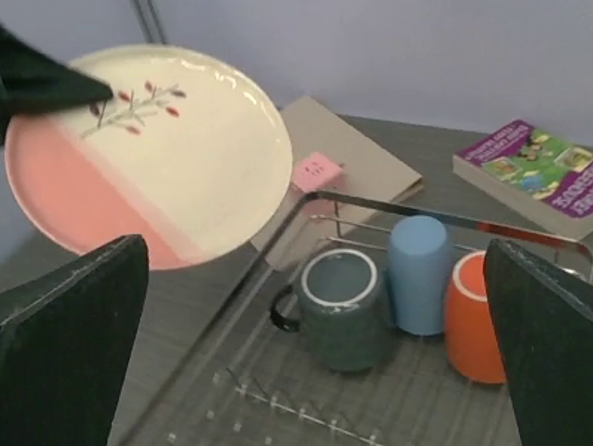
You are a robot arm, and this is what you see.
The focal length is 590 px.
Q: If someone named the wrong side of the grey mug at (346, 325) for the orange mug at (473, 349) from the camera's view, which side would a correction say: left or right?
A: right
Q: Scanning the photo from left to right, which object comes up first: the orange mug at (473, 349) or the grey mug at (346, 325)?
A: the grey mug
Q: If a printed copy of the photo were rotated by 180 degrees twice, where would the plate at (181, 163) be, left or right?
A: left
